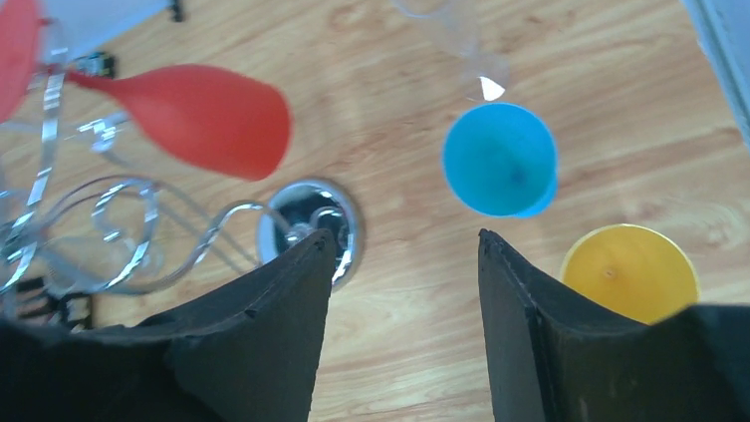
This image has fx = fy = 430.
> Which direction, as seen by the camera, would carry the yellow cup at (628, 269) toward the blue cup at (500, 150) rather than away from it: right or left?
left
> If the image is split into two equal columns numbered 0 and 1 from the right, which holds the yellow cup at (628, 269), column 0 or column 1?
column 0
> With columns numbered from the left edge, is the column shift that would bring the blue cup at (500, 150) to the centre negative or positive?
negative
